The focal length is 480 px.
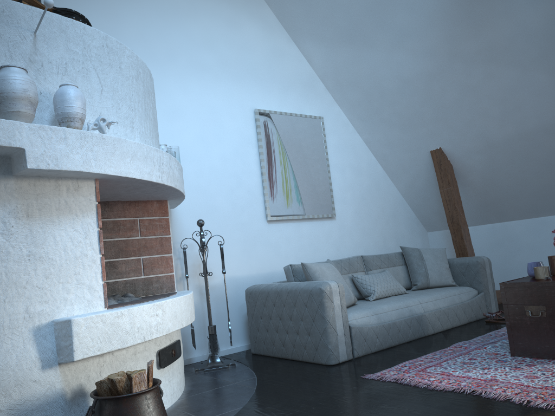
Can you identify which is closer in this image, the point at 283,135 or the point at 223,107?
the point at 223,107

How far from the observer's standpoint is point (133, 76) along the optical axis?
3.16 meters

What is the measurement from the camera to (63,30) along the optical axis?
105 inches

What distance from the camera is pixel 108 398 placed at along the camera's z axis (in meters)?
2.11

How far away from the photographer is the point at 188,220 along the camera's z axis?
14.5ft

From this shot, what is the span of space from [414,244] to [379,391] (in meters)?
3.83

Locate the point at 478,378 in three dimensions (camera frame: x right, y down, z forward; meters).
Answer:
(1.17, 0.99, 2.80)

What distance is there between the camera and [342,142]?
582cm

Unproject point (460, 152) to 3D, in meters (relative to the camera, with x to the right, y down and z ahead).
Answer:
(2.05, -0.62, 5.38)

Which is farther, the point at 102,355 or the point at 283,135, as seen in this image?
the point at 283,135

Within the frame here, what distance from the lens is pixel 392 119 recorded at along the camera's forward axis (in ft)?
18.3

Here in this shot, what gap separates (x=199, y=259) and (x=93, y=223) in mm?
1898

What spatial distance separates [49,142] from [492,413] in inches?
96.9

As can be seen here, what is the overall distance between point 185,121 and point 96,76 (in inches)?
69.1

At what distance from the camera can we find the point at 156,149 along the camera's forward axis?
301cm

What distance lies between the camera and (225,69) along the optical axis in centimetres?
494

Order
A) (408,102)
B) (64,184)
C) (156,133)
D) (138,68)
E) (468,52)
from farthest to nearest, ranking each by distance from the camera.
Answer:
(408,102) > (468,52) > (156,133) > (138,68) > (64,184)

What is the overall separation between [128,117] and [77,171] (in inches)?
28.3

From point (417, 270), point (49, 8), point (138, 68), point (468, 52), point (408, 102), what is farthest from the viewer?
point (408, 102)

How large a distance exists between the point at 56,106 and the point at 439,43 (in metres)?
3.63

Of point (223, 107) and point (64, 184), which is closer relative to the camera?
point (64, 184)

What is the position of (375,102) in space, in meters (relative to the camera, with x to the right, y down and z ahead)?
(1.13, -1.22, 5.54)

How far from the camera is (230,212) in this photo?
4711mm
